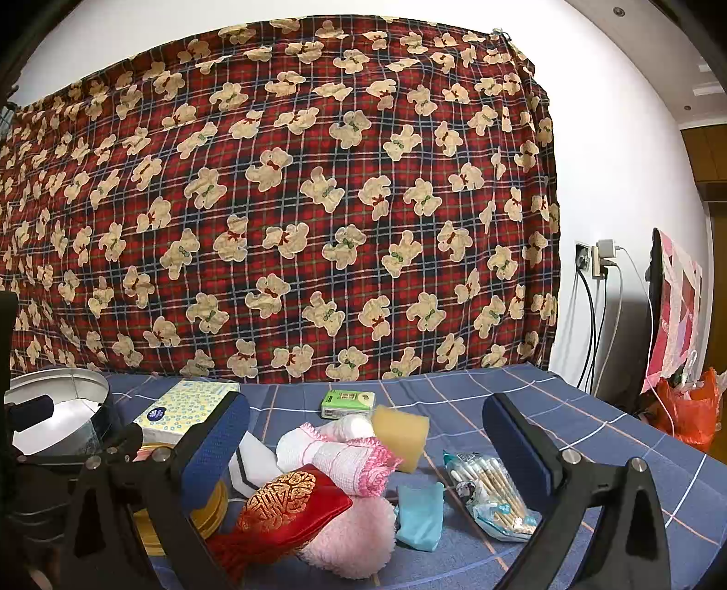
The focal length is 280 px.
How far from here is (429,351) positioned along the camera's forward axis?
52.3 cm

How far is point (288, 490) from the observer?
143mm

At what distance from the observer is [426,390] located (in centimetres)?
45.0

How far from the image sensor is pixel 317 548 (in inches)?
4.94

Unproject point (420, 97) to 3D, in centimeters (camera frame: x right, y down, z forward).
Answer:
(11.4, -40.3, 46.3)

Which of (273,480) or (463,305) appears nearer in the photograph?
(273,480)

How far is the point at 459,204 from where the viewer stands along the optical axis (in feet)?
1.64

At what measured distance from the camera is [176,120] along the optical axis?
1.235ft

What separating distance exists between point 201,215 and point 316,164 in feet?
0.68

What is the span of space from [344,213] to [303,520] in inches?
16.82

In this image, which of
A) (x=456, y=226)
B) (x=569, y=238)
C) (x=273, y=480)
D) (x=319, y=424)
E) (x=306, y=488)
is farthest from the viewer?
(x=569, y=238)

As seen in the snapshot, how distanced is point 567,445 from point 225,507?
377 millimetres

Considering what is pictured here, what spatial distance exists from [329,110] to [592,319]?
715mm

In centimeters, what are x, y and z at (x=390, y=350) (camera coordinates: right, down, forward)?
(4.9, 10.2, 51.0)

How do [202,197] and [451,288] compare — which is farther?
[451,288]

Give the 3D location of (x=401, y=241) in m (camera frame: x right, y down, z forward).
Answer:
(0.067, -0.095, 0.493)

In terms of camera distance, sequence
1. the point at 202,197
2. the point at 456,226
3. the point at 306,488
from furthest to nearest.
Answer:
the point at 456,226
the point at 202,197
the point at 306,488

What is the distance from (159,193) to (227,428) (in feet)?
1.54

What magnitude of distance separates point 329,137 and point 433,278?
312mm

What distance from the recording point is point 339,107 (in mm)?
414

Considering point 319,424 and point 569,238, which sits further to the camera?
point 569,238

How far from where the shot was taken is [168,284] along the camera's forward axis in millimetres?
395

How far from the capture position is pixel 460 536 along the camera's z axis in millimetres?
151
